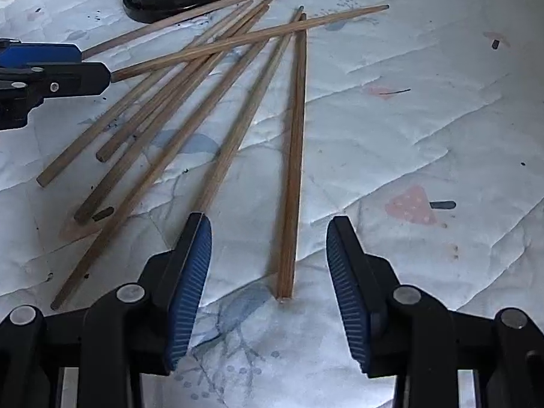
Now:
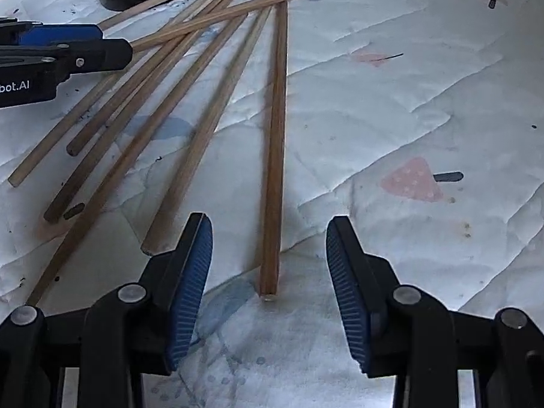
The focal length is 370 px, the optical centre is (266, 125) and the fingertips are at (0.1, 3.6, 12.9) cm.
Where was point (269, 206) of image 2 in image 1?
[286, 221]
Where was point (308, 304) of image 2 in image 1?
[318, 307]
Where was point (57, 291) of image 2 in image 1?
[86, 287]
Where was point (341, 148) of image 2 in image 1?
[351, 173]
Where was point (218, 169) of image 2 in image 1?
[241, 185]
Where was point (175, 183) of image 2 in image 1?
[202, 196]
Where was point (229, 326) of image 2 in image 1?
[248, 324]
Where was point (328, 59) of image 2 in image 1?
[342, 90]
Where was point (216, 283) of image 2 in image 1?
[235, 286]
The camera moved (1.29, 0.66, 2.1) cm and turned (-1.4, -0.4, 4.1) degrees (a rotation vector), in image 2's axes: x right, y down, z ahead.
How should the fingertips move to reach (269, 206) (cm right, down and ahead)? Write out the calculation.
Match in image 1: (286, 221)
Lens distortion: small
Without the rotation = (286, 221) rotated by (1.4, 0.4, -4.1) degrees = (295, 210)
Parallax in x = 295 - 269 = 26 px
Pixels from centre = 295 - 266 = 29 px
Depth = (focal length · move right - pixels from centre · move ahead) / parallax = (370 · 1.29 - 29 · 2.1) / 26 = (477.3 - 60.9) / 26 = 416.4 / 26 = 16.0 cm
Right of the camera = (x - centre x) · depth / focal length = (269 - 266) · 16.0 / 370 = 0.1 cm
Down from the camera = (y - centre y) · depth / focal length = (206 - 125) · 16.0 / 370 = 3.5 cm
From the fingertips = (right, down, depth) - fingertips = (0.1, 3.5, 16.0) - (0.1, 3.6, 12.9) = (0.0, -0.1, 3.1) cm
Between the fingers? no
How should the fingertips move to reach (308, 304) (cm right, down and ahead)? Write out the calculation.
Match in image 1: (318, 307)
Lens distortion: too large to triangulate
Depth ≈ 12.4 cm
Right of the camera ≈ 1.5 cm
Down from the camera ≈ 6.6 cm
From the fingertips = (right, down, depth) - fingertips = (1.5, 6.6, 12.4) - (0.1, 3.6, 12.9) = (1.4, 3.0, -0.5) cm
Between the fingers? no
